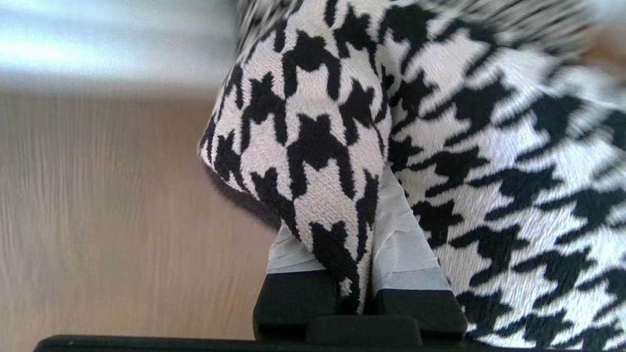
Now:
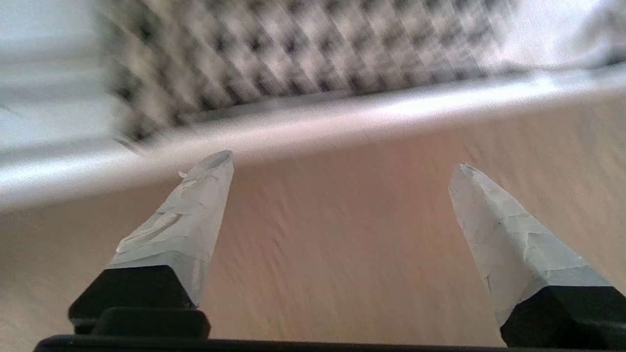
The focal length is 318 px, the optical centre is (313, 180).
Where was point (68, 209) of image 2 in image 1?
[54, 118]
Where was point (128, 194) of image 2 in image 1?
[119, 118]
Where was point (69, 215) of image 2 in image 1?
[54, 123]
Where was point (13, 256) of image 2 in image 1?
out of view
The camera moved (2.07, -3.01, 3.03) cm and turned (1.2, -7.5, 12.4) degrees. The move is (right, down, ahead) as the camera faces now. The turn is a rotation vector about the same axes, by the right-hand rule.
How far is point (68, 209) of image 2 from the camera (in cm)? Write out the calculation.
In image 1: (54, 118)
Lens distortion: small
Without the rotation = (54, 118) rotated by (-1.2, 7.5, -12.4) degrees = (111, 178)
Shift in x = 111 − 68 = 43 px
Pixels from centre = 111 − 313 = -202 px
Depth = (focal length × move right − pixels from centre × move ahead) / shift = (318 × 2.07 − (-202) × 3.03) / 43 = (658.26 − (-612.06)) / 43 = 1270.32 / 43 = 29.5 cm
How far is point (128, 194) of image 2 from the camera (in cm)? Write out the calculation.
In image 1: (119, 118)
Lens distortion: small
Without the rotation = (119, 118) rotated by (-1.2, 7.5, -12.4) degrees = (165, 165)
Shift in x = 165 − 128 = 37 px
Pixels from centre = 165 − 313 = -148 px
Depth = (focal length × move right − pixels from centre × move ahead) / shift = (318 × 2.07 − (-148) × 3.03) / 37 = (658.26 − (-448.44)) / 37 = 1106.7 / 37 = 29.9 cm
